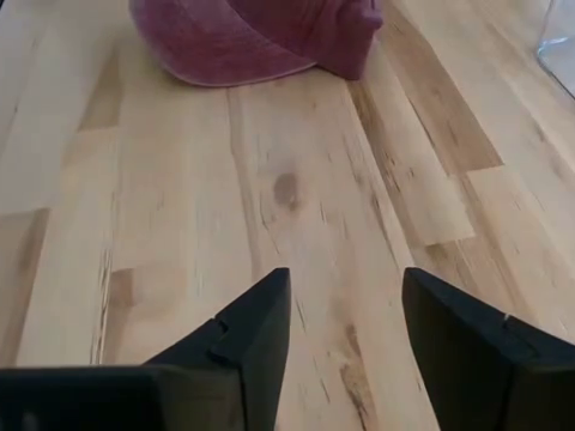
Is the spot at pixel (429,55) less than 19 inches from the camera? yes
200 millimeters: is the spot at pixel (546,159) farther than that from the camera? yes
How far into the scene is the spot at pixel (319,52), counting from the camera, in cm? 31.6
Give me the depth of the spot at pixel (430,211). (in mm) 245
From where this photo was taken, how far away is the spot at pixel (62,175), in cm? 28.5
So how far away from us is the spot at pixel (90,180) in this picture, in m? 0.280
